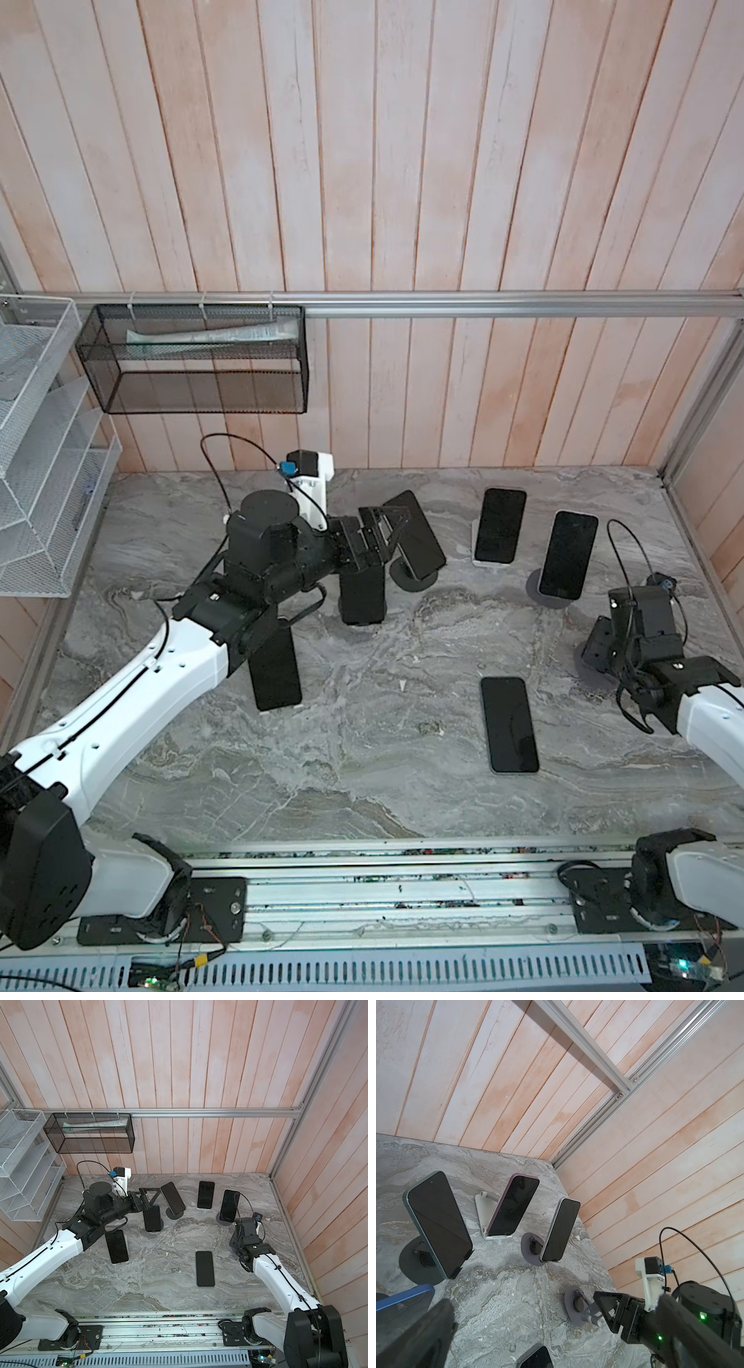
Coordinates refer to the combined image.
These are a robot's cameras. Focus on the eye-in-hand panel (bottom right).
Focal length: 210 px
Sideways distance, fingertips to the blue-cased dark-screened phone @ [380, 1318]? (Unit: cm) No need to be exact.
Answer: Just about 14 cm left.
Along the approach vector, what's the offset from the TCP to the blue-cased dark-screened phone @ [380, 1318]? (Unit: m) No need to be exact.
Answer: The blue-cased dark-screened phone @ [380, 1318]: 0.05 m.
